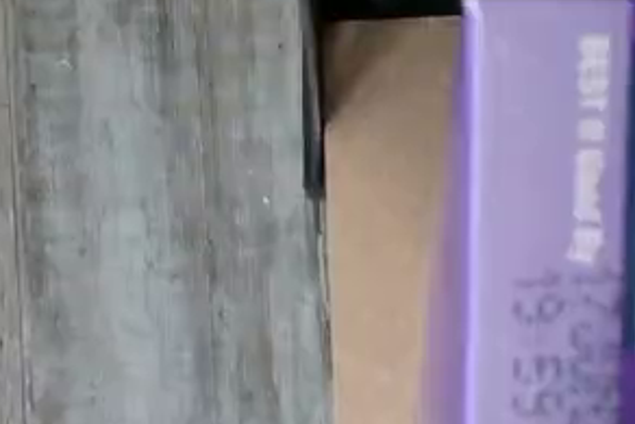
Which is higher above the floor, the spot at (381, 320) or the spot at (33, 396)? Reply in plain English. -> The spot at (381, 320) is higher.
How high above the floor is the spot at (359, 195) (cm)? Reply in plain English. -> Its height is 7.4 cm.
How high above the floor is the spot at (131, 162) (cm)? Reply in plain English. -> It's 0.0 cm up.
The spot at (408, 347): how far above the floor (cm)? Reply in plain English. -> Its height is 7.4 cm.
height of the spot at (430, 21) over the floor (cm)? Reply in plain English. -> It's 7.5 cm up.
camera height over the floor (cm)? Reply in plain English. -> It's 38.0 cm up.
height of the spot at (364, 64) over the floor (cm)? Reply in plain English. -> Its height is 7.4 cm.
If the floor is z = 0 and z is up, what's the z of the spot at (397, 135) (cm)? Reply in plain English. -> It's 7.5 cm up.
